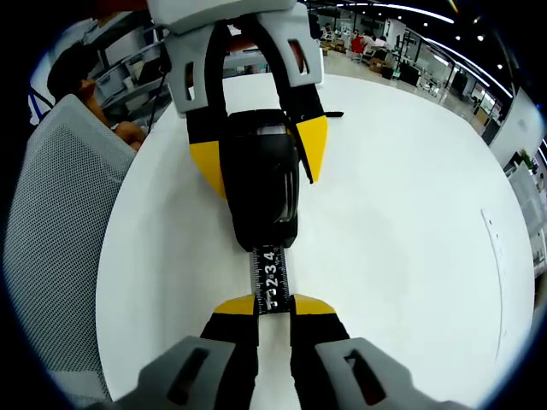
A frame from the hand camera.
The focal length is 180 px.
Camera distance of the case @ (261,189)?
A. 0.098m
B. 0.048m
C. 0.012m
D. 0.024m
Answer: A
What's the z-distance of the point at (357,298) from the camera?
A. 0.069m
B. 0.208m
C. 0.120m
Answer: C
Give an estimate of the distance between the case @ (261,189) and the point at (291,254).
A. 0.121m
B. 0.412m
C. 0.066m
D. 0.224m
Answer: C
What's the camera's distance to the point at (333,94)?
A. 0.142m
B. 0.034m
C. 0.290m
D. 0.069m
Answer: C
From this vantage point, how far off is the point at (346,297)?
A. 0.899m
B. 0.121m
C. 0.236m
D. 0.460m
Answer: B
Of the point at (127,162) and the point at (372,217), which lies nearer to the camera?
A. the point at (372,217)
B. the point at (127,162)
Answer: A
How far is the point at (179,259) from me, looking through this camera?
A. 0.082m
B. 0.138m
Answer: B
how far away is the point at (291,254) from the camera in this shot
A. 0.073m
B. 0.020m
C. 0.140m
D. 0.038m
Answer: C
